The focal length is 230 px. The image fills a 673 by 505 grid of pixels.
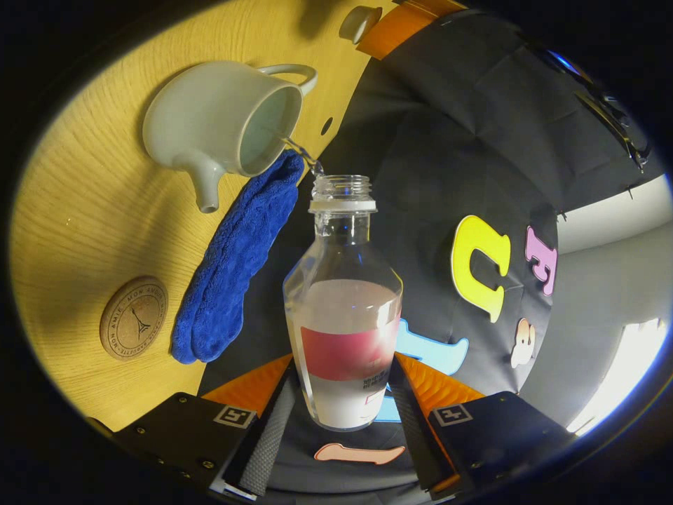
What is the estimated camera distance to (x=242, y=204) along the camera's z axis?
262 mm

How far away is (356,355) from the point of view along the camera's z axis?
8.8 centimetres

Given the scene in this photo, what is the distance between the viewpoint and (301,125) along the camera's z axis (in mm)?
307

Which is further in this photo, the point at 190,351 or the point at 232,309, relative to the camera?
the point at 232,309

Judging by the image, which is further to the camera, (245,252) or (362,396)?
(245,252)

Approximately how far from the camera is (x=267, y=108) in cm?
10.5

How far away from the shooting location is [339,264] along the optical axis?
0.307 ft

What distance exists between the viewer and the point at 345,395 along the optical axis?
97mm

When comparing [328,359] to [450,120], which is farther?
[450,120]

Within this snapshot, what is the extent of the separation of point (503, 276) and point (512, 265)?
0.081 m

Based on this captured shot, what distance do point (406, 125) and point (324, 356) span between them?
676mm

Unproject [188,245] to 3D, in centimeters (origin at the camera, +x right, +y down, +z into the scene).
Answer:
(-15.0, -1.0, 19.2)

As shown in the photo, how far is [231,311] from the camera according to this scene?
313 mm

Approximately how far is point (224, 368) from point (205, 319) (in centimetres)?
31.1

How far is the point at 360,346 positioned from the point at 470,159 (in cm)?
75.6

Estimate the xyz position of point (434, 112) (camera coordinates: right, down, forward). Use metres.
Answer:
(0.300, -0.496, 0.521)

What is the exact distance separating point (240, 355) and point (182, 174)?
472 millimetres

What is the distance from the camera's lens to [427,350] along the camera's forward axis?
539 millimetres

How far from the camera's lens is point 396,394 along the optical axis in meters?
0.098

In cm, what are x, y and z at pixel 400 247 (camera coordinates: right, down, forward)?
(18.7, -1.8, 63.9)

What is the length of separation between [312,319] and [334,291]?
0.052 ft

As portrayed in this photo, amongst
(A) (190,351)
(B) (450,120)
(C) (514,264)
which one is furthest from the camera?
(C) (514,264)

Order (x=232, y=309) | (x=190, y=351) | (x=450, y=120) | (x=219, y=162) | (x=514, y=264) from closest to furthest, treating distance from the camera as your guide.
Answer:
(x=219, y=162) → (x=190, y=351) → (x=232, y=309) → (x=450, y=120) → (x=514, y=264)
